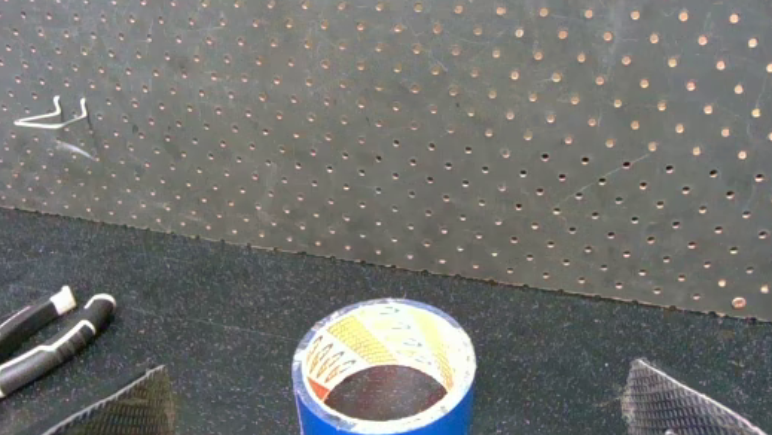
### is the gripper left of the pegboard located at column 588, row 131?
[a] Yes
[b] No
a

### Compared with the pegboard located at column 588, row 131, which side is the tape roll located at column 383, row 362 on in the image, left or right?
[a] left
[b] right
a

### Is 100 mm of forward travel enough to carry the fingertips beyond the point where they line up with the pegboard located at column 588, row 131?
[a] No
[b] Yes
a

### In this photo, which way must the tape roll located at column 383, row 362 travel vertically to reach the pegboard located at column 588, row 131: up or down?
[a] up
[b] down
a

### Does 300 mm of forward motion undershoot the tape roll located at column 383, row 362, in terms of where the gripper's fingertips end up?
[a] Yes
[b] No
b

